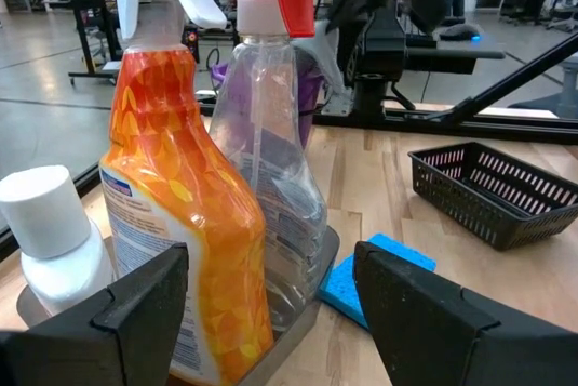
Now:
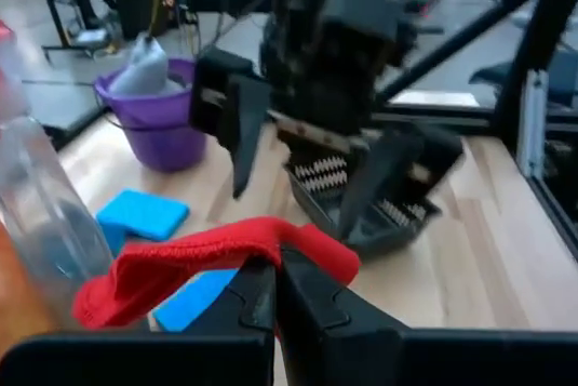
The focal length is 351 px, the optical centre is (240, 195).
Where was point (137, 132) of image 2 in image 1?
hidden
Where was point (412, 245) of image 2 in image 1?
[554, 237]
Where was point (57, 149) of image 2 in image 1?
hidden
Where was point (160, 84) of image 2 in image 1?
hidden
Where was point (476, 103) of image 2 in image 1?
[562, 118]
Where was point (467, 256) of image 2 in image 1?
out of view
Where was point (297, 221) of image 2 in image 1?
[421, 211]
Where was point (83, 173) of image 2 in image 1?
hidden
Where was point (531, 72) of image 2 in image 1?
out of view
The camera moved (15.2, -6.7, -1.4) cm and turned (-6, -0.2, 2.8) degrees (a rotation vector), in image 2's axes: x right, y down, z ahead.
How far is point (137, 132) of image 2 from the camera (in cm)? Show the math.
In image 1: hidden, so can't triangulate
Depth: about 48.3 cm
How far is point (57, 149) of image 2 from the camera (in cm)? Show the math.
In image 1: hidden, so can't triangulate
Depth: about 60.9 cm
